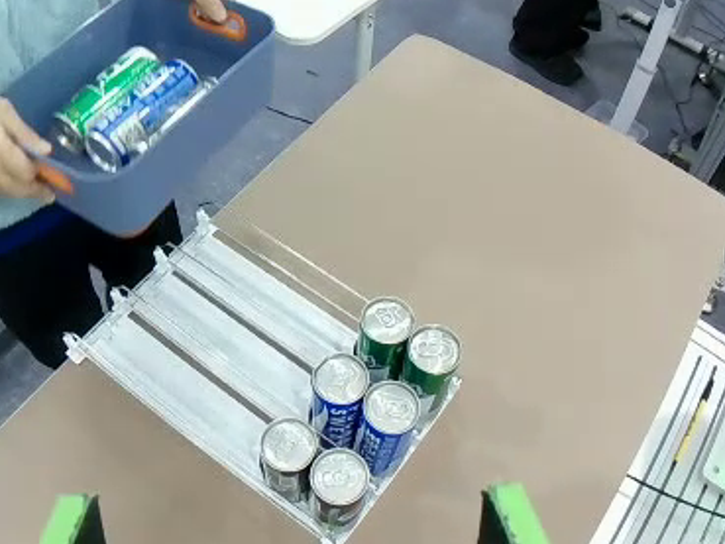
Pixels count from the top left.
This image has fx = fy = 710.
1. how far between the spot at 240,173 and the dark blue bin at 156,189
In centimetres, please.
147.5cm.
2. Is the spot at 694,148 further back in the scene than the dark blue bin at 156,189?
Yes.
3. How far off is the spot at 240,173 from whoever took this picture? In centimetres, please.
213.8cm.
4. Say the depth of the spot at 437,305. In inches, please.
33.5in.
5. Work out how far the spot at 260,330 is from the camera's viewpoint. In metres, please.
0.809m.
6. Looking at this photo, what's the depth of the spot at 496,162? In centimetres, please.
98.6cm.
